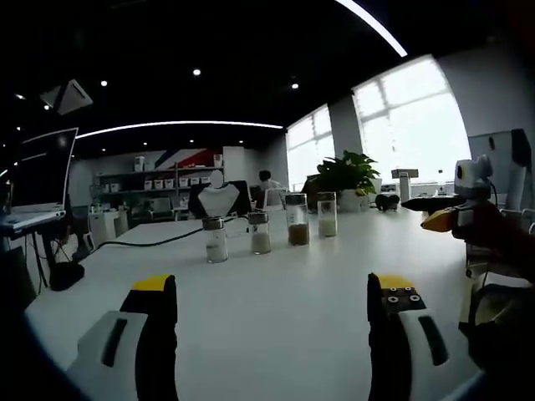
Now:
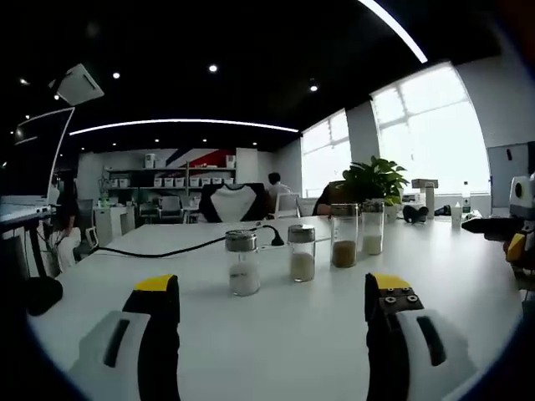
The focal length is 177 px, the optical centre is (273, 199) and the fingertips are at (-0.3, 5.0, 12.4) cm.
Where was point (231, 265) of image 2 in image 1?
[207, 241]
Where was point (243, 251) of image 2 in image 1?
[214, 229]
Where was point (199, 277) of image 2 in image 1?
[187, 255]
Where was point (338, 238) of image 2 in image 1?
[294, 222]
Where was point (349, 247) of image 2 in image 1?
[302, 229]
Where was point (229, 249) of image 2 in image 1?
[204, 229]
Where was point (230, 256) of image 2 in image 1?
[207, 235]
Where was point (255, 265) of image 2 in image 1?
[223, 239]
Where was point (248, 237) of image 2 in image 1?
[217, 219]
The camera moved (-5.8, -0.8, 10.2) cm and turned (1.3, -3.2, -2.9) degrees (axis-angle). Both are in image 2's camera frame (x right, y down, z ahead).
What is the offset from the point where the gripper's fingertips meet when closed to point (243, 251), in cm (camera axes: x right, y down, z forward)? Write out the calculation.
Same point in image 1: (214, 229)
Lens distortion: small
Corrected for the turn = (214, 229) rotated by (-1.3, 3.2, 2.9) degrees = (223, 230)
Disparity in y = 230 - 251 = -21 px
Pixels from centre = 230 - 199 = 31 px
Depth = (focal length × move down - pixels from centre × move ahead) / disparity = (177 × (-0.8) - 31 × 10.2) / (-21) = (-141.6 - 316.2) / (-21) = -457.8 / (-21) = 21.8 cm
Right of the camera ≈ -3.9 cm
Down from the camera ≈ 6.7 cm
From the fingertips = (right, down, depth) - fingertips = (-3.9, 6.7, 21.8) - (-0.3, 5.0, 12.4) = (-3.6, 1.7, 9.4) cm
Is that point where the fingertips would close? no
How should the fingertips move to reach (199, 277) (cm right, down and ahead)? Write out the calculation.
Same point in image 1: (187, 255)
Lens distortion: too large to triangulate
Estimated depth ≈ 26.2 cm
Right of the camera ≈ -12.7 cm
Down from the camera ≈ 13.4 cm
From the fingertips = (right, down, depth) - fingertips = (-12.7, 13.4, 26.2) - (-0.3, 5.0, 12.4) = (-12.4, 8.4, 13.8) cm
Is that point where the fingertips would close? no
